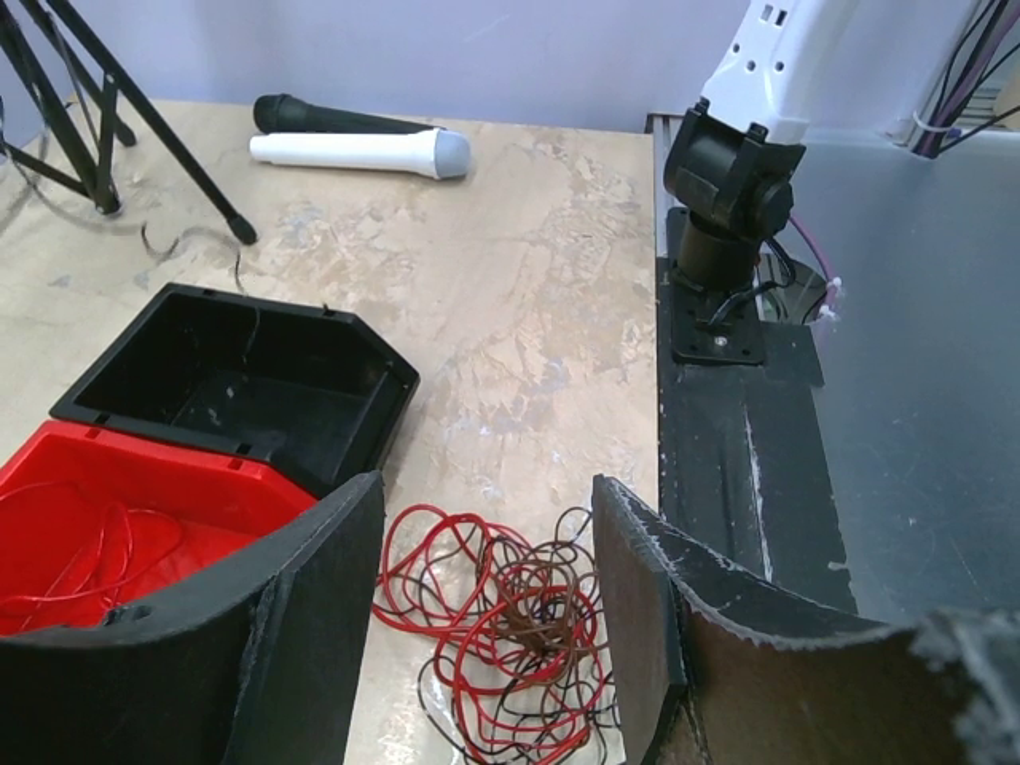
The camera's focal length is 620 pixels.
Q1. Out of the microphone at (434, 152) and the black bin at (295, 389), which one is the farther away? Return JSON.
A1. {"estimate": "microphone"}

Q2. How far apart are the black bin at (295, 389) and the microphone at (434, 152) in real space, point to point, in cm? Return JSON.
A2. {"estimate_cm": 29.5}

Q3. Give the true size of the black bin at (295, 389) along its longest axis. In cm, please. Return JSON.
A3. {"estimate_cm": 18.4}

